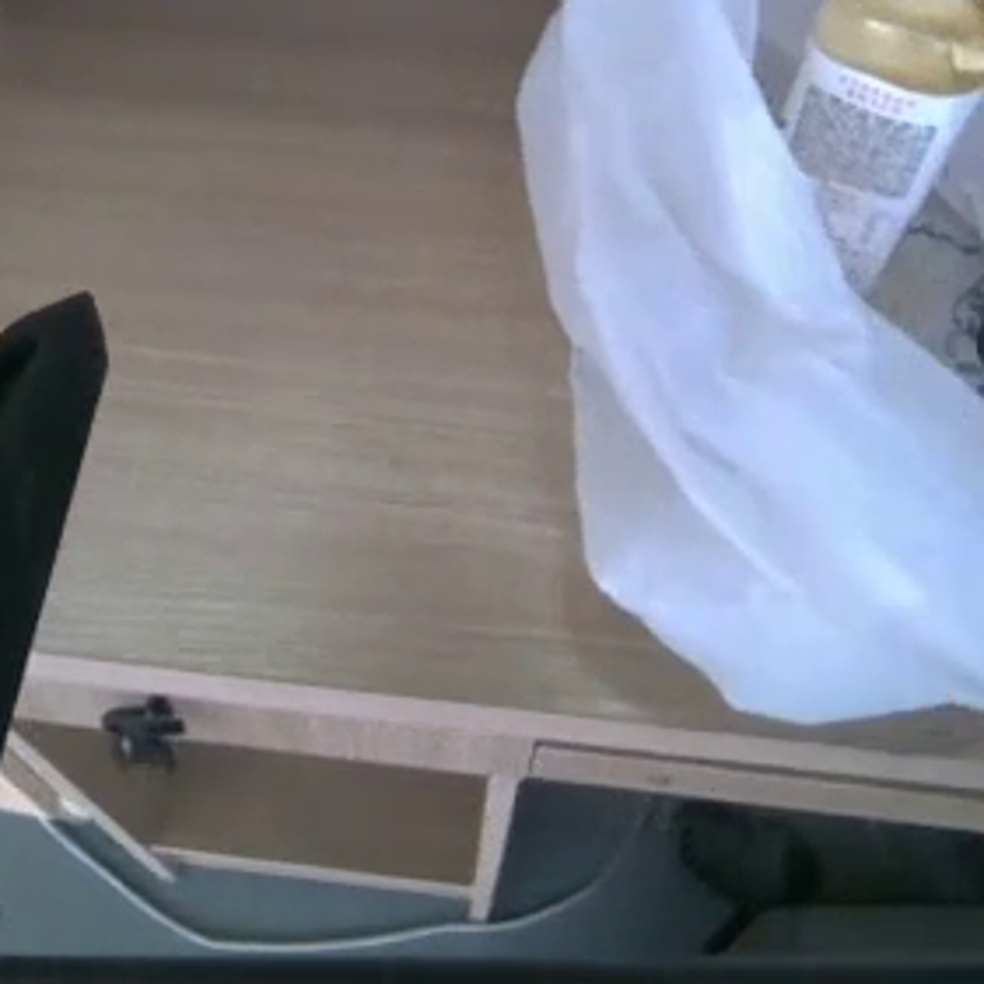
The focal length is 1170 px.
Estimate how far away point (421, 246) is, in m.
0.503
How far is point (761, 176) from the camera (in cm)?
36.8
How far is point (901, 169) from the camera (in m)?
0.412
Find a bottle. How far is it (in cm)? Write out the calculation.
Position in the image: (915, 15)
Endpoints: (818, 17), (975, 103)
Size in the image = √((975 − 818)² + (103 − 17)²) = 179 px
True size ≈ 5.9 cm
Depth = focal length × true size ÷ size in the image = 1170 × 5.9 ÷ 179 = 38.6 cm
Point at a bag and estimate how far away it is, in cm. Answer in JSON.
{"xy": [817, 527], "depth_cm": 35.7}
